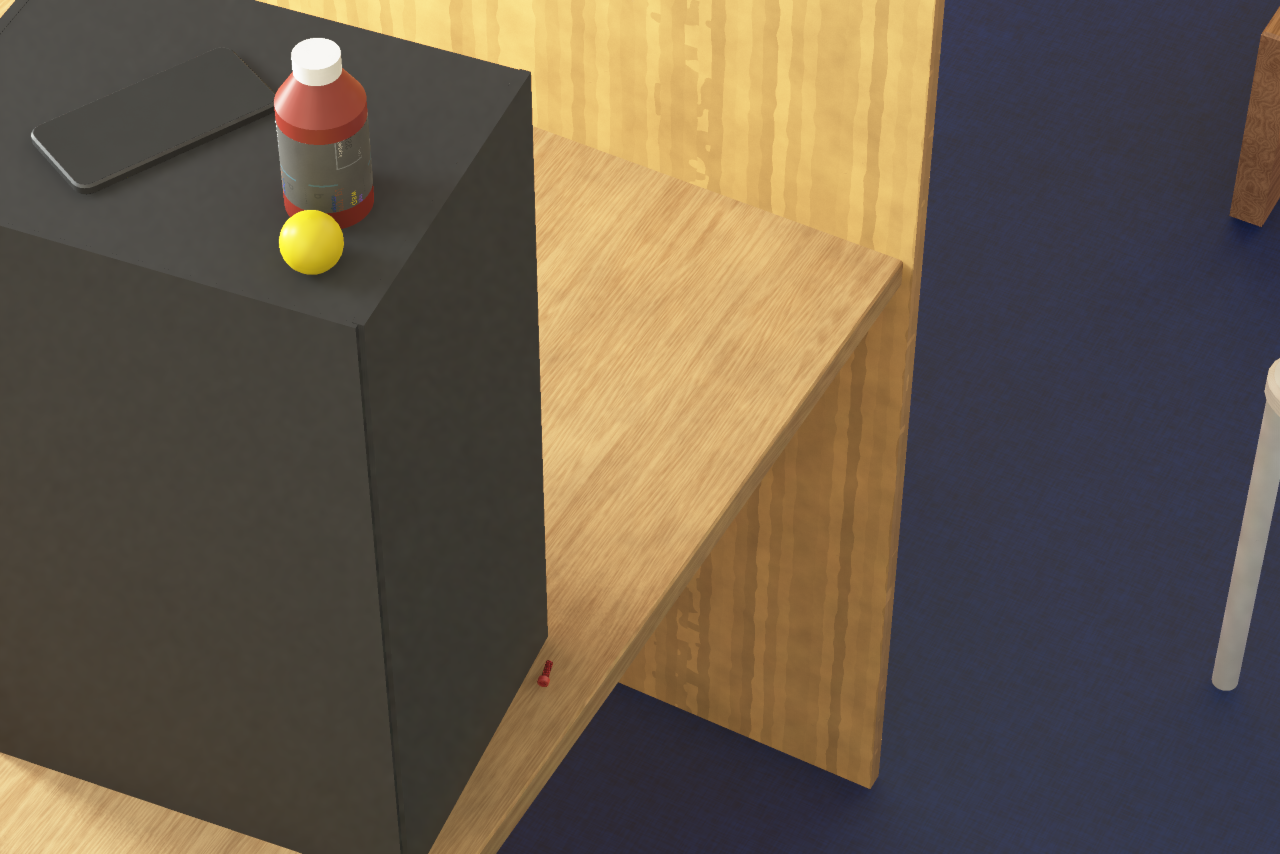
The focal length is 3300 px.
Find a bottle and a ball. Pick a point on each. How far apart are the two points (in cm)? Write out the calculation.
Bottle: pixel (324, 136), depth ≈ 202.0 cm
Ball: pixel (311, 242), depth ≈ 202.0 cm
Offset across the image ≈ 6.5 cm
Depth offset = 202.0 − 202.0 = 0.0 cm
Straight-line distance = √(offset across the image² + depth offset²) = √(6.5² + 0.0²) = 6.5 cm
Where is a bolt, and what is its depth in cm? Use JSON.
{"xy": [545, 674], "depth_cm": 256.2}
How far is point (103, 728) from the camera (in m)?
2.438
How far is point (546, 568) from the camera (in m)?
2.647
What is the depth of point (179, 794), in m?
2.461
